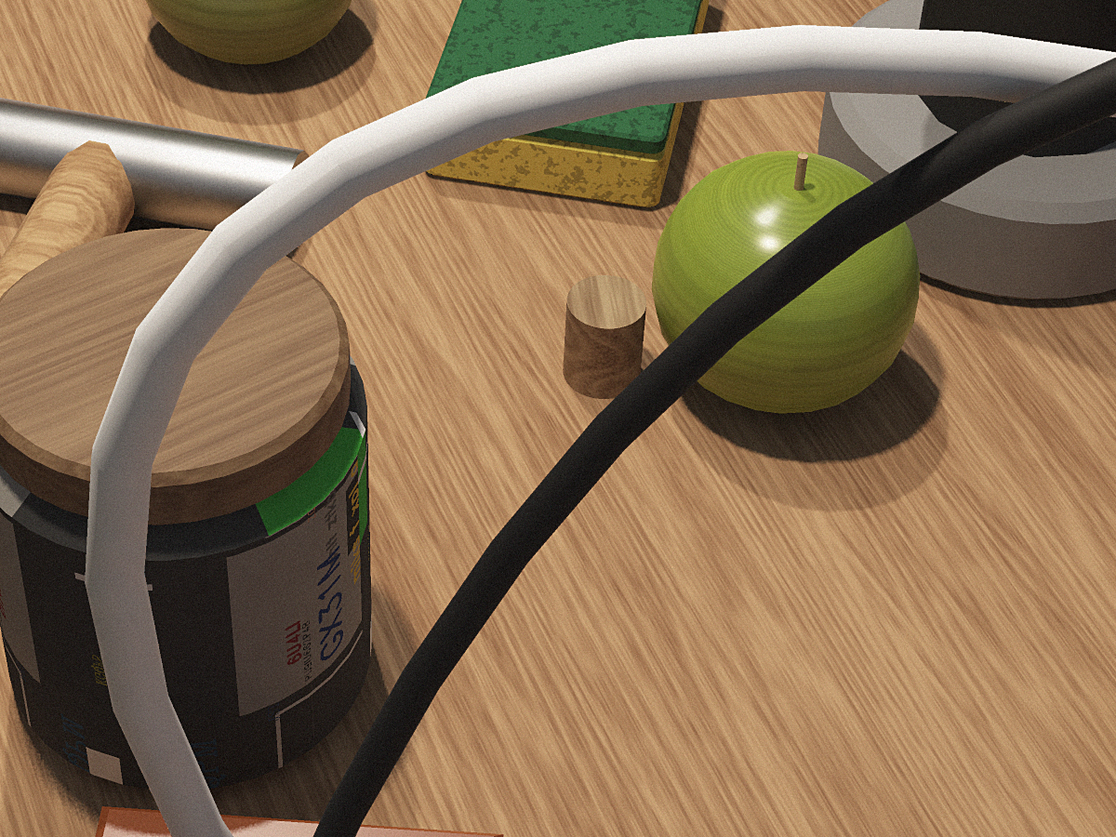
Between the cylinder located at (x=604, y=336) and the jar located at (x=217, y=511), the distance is 6.6 inches.
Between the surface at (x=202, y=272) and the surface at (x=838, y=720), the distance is 10.5 inches.
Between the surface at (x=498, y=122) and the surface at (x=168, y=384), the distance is 2.6 inches.
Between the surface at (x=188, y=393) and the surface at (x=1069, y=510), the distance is 9.7 inches.
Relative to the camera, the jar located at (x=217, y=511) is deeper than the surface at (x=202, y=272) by 5.3 inches.
